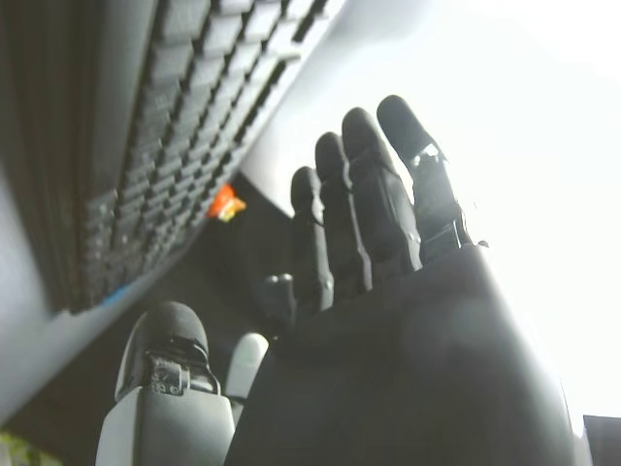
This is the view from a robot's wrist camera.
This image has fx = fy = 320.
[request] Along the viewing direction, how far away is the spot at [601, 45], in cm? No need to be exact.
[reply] 33 cm.
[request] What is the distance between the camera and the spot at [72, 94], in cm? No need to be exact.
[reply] 10 cm.
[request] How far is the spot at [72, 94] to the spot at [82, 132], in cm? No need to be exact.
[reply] 2 cm.
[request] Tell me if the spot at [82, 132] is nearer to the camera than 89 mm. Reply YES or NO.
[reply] NO.
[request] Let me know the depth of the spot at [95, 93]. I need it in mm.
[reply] 105 mm.
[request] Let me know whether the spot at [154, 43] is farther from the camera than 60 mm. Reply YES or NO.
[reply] YES.
